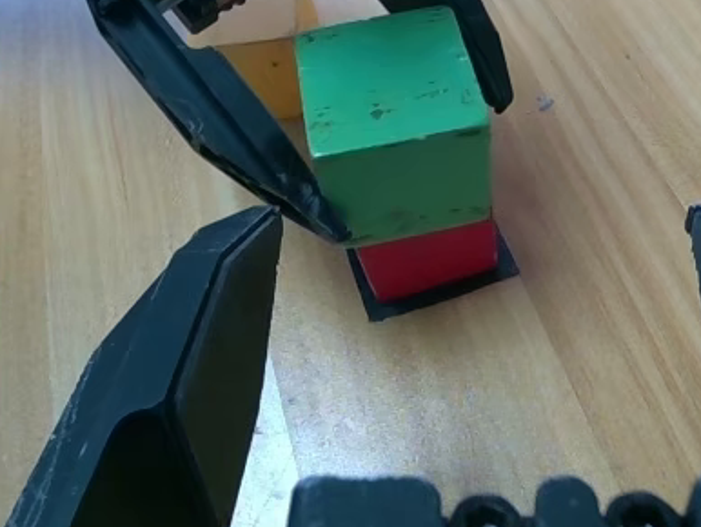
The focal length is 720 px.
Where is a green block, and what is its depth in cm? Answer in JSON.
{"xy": [393, 104], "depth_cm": 16.6}
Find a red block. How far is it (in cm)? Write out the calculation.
Location: (405, 268)
Opposite edges: (367, 276), (496, 248)
Size in the image = sqrt((496 - 367)^2 + (276 - 248)^2) = 132 px
Real size: about 4.1 cm
Depth = focal length * real size / size in the image = 720 * 4.1 / 132 = 22.4 cm
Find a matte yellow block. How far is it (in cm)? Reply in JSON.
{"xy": [256, 33], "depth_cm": 24.9}
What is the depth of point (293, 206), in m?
0.169
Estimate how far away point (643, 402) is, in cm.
20.0
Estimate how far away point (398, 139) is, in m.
0.161
